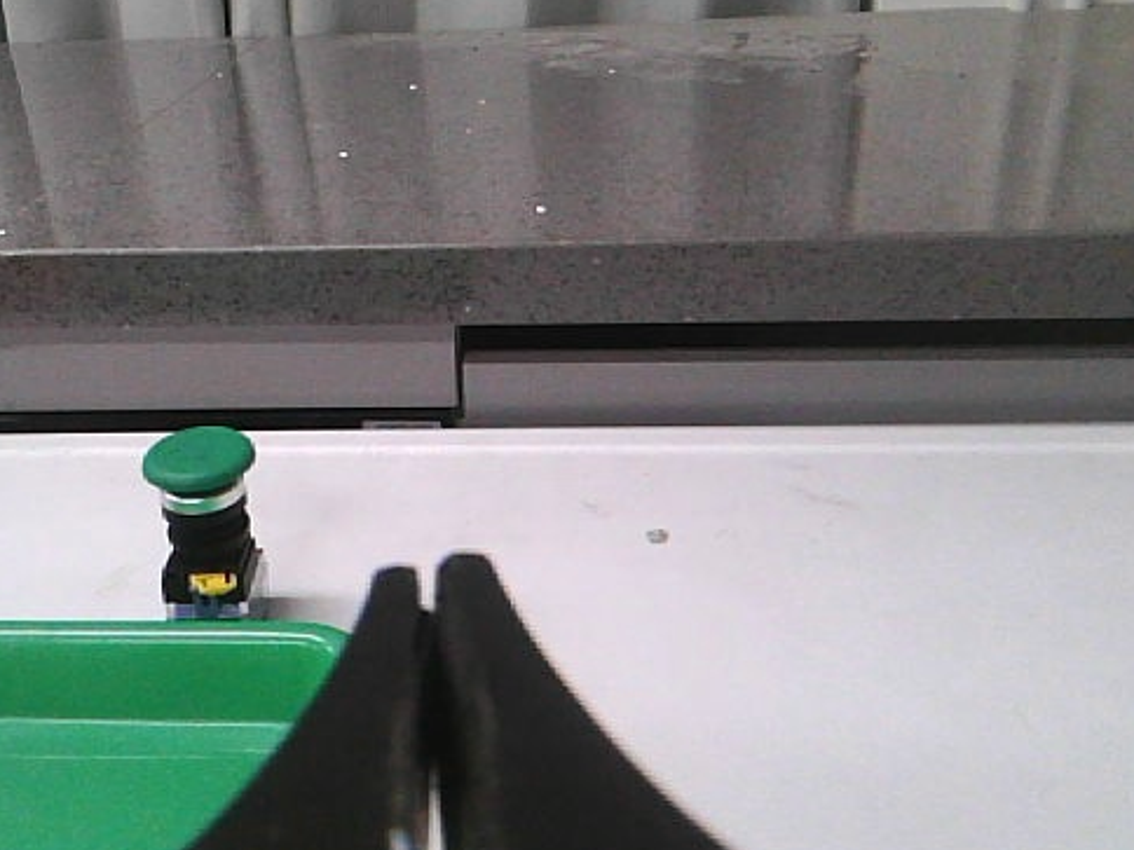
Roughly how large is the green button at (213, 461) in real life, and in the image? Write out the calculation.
True size ≈ 3.7 cm
Opposite edges: (144, 461), (254, 461)
Apparent size = 254 - 144 = 110 px
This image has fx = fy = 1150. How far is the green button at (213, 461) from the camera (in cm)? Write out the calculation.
Distance = focal length · true size / apparent size = 1150 · 3.7 / 110 = 38.7 cm
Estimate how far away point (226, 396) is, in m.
0.58
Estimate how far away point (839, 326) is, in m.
0.54
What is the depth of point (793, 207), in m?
0.54
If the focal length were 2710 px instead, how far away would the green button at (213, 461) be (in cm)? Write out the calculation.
Distance = focal length · true size / apparent size = 2710 · 3.7 / 110 = 91.2 cm
